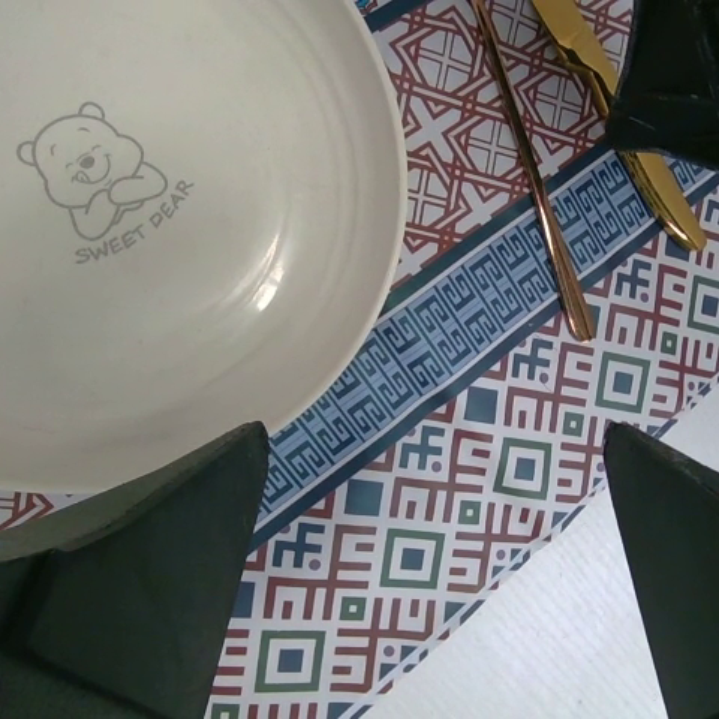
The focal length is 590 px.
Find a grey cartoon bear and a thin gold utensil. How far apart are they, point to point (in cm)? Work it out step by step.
Grey cartoon bear: at (93, 168), depth ≈ 19.3 cm
Thin gold utensil: at (581, 322), depth ≈ 26.2 cm
Gap in the image plane ≈ 18.4 cm
Depth gap = 26.2 − 19.3 = 6.9 cm
Straight-line distance = √(gap in the image plane² + depth gap²) = √(18.4² + 6.9²) = 19.7 cm
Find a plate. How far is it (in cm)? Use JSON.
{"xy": [183, 183], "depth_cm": 20.2}
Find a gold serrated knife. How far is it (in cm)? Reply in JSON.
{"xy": [581, 53], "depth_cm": 24.7}
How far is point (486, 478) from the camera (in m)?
0.255
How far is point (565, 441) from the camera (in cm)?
26.6
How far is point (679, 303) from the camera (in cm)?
27.9
